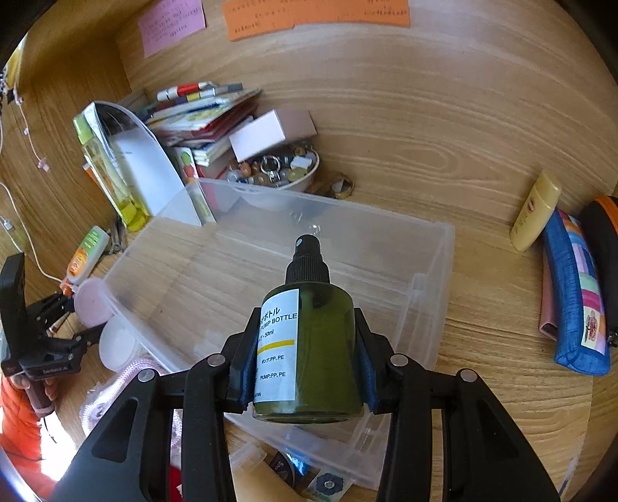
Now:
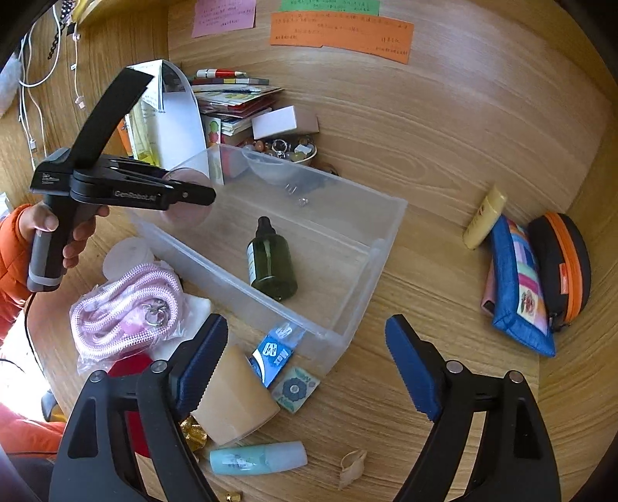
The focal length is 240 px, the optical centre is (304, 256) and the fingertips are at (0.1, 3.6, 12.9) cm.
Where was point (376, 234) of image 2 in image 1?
[416, 269]
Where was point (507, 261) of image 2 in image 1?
[568, 274]
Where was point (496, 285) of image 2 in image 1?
[557, 306]
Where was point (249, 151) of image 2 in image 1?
[235, 183]
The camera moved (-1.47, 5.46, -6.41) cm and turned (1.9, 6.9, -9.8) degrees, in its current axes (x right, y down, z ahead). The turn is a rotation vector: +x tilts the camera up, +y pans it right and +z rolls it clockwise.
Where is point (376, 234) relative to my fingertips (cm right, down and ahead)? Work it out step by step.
Same point in image 1: (416, 269)
Lens distortion: small
Corrected for the turn = (416, 269) rotated by (-1.9, -6.9, 9.8) degrees = (379, 292)
Parallax in y = 292 - 234 = 58 px
Pixels from centre = 292 - 256 = 36 px
Depth = (focal length · move down - pixels from centre · move ahead) / parallax = (240 · 5.46 - 36 · (-6.41)) / 58 = (1310.4 - (-230.76)) / 58 = 1541.16 / 58 = 26.6 cm
Right of the camera ≈ 8.3 cm
Down from the camera ≈ -2.6 cm
Offset = (right, down, depth) - fingertips = (8.3, -2.6, 26.6) - (0.1, 3.6, 12.9) = (8.2, -6.2, 13.7) cm
Would closing now pinch that exact spot? no
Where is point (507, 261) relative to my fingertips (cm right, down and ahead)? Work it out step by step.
Same point in image 1: (568, 274)
Lens distortion: too large to triangulate
Estimated depth ≈ 20.6 cm
Right of the camera ≈ 23.8 cm
Down from the camera ≈ 0.5 cm
Offset = (right, down, depth) - fingertips = (23.8, 0.5, 20.6) - (0.1, 3.6, 12.9) = (23.7, -3.1, 7.7) cm
Would closing now pinch that exact spot? no
